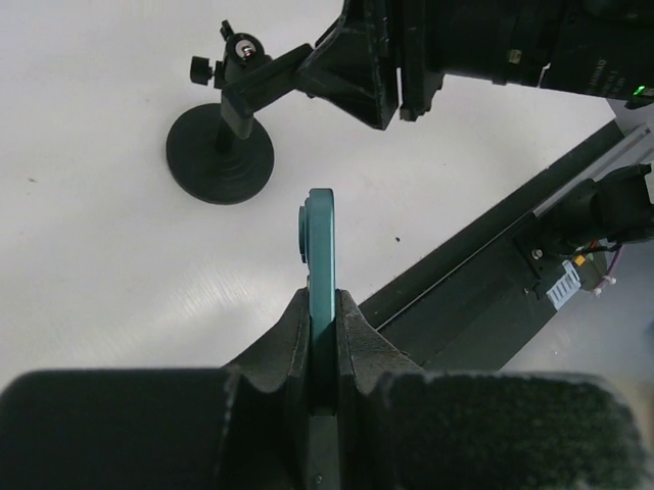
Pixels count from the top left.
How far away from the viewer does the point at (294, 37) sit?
The point at (294, 37) has a depth from the camera of 49 cm.
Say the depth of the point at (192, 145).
The point at (192, 145) appears at a camera distance of 41 cm.
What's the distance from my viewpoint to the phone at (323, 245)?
In camera coordinates, the phone at (323, 245) has a depth of 12 cm.
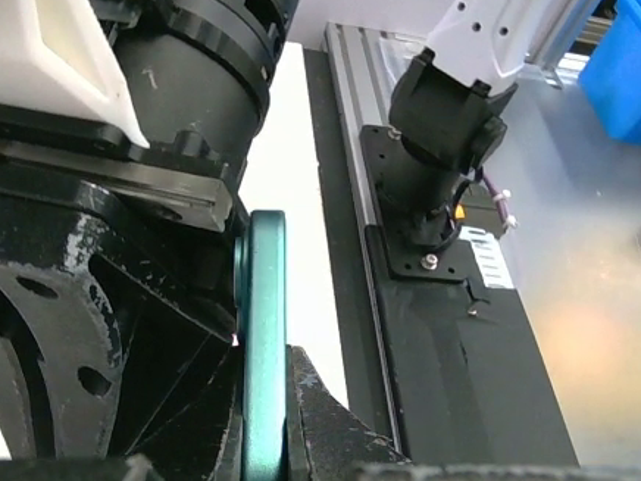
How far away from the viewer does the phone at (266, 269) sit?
The phone at (266, 269) has a depth from the camera of 12 cm.
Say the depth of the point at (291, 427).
The point at (291, 427) appears at a camera distance of 9 cm.
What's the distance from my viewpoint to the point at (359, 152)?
In camera coordinates, the point at (359, 152) has a depth of 60 cm.
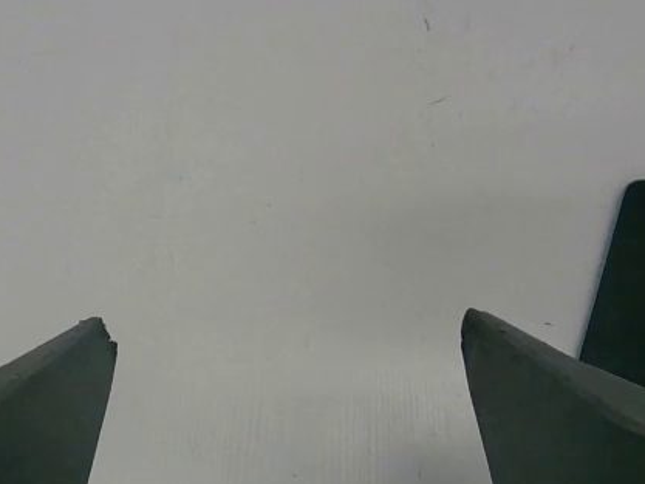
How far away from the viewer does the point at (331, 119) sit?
The point at (331, 119) has a depth from the camera of 45 cm.
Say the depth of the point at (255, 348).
The point at (255, 348) appears at a camera distance of 41 cm.
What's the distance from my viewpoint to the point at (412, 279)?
In camera coordinates, the point at (412, 279) has a depth of 40 cm.
